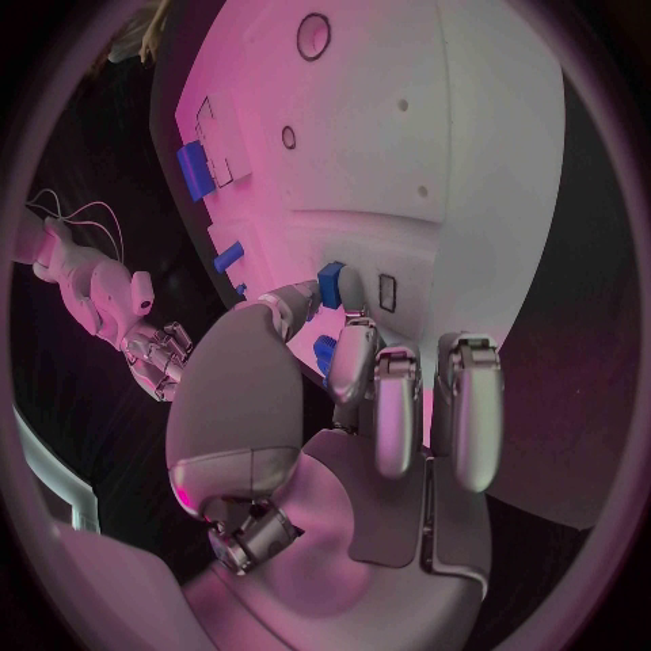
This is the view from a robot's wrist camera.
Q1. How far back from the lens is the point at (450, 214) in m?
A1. Maybe 0.068 m.

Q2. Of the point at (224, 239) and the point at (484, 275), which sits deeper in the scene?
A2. The point at (224, 239).

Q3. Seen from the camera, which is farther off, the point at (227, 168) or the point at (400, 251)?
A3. The more distant is the point at (227, 168).

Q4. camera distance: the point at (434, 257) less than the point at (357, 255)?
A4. yes

